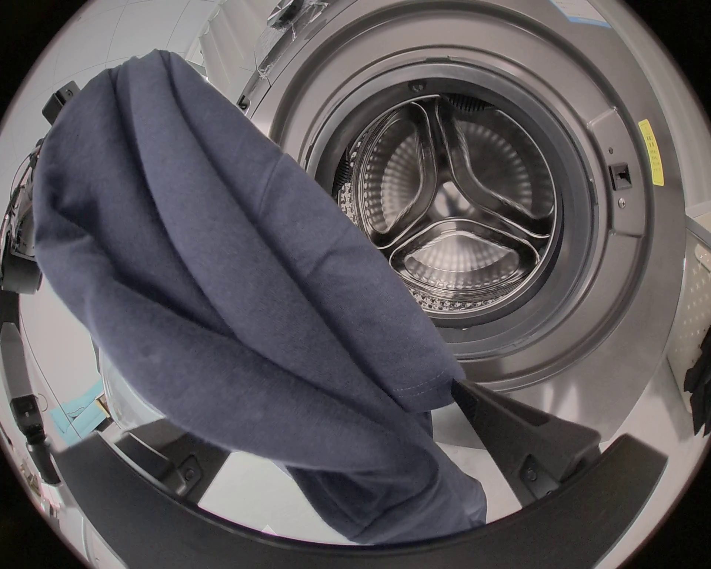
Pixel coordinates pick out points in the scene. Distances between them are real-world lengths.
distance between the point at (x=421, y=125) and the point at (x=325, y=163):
0.31 m
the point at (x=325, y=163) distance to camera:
0.21 m
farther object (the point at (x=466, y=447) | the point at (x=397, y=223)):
the point at (x=397, y=223)
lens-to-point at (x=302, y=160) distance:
0.21 m
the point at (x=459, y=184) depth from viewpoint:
0.35 m
